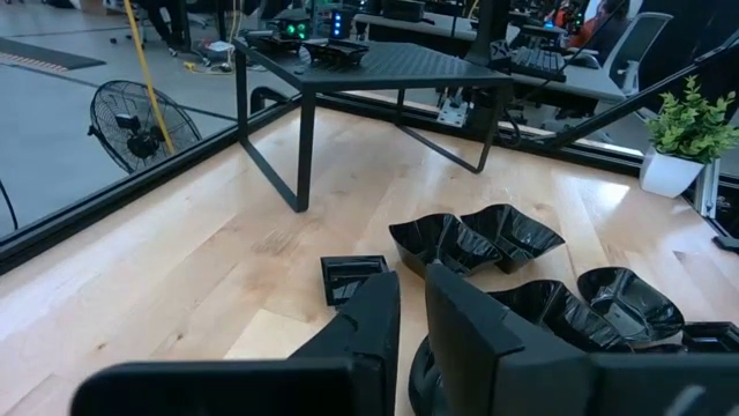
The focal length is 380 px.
**Question:** Camera distance of point x=676, y=301? (in centimetres) Reply in plain English.
**Answer:** Approximately 40.2 cm.

**Question:** I want to know how far point x=576, y=124 is from the camera. (in centimetres) Reply in plain English.
**Answer:** About 71.4 cm from the camera.

**Question:** Which is further into the scene, point x=469, y=173 or point x=476, y=344? Reply in plain English.
**Answer:** It would be point x=469, y=173.

**Question:** At what distance from the camera does point x=462, y=311 appear? (in centimetres) Reply in plain English.
**Answer:** Somewhere near 7.5 cm.

**Question:** Find the depth of point x=567, y=336. (in centimetres) Reply in plain English.
**Answer:** Point x=567, y=336 sits about 32.9 cm away.

**Question:** What's the 3D distance point x=476, y=344 to point x=567, y=336? (in centimetres) Reply in plain English.
**Answer:** That's roughly 31.7 cm.

**Question:** At what distance from the camera does point x=40, y=101 appear? (in centimetres) Reply in plain English.
**Answer:** 263.6 cm, roughly.

**Question:** Taking depth into account, what's the distance between point x=576, y=124 and point x=676, y=301? (in centimetres) Reply in plain English.
**Answer:** Roughly 41.5 cm.

